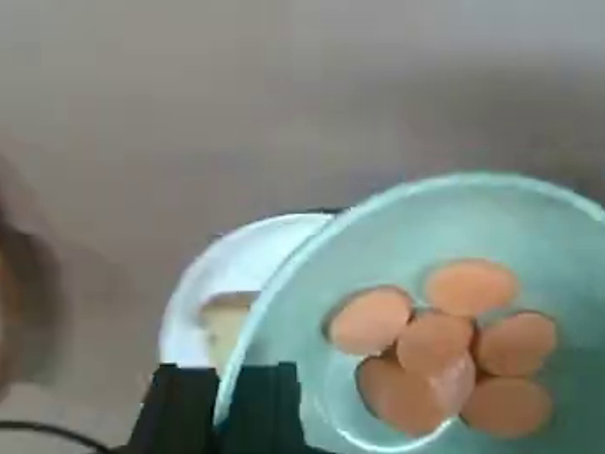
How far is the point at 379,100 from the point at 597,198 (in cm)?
10.7

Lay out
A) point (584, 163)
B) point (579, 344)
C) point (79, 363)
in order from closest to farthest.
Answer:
point (579, 344)
point (584, 163)
point (79, 363)

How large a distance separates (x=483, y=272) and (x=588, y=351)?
0.03m

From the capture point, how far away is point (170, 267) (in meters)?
0.39

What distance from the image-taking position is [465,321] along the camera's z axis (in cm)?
18.4

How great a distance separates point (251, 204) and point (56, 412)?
208 mm

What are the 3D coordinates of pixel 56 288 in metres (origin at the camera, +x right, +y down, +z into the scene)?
(-0.153, 0.038, 0.419)

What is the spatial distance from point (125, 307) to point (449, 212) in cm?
28.5

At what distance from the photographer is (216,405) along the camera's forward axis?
0.13m

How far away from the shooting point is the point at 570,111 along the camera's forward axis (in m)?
0.30

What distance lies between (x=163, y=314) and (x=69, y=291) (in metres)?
0.07

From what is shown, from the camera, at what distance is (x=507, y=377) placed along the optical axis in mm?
187

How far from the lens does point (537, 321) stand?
0.591 feet

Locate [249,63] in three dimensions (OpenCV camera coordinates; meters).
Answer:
(-0.027, -0.083, 0.341)

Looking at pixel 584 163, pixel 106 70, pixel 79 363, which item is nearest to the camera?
pixel 584 163

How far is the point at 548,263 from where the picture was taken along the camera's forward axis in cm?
17.0

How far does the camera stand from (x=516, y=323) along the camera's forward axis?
18.2 centimetres

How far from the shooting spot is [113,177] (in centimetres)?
38.5

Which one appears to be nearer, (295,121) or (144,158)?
(295,121)

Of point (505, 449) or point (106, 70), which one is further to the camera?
point (106, 70)

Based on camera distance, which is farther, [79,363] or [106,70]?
[79,363]

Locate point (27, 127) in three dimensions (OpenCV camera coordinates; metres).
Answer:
(-0.165, -0.060, 0.396)

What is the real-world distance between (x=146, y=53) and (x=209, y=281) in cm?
12.8
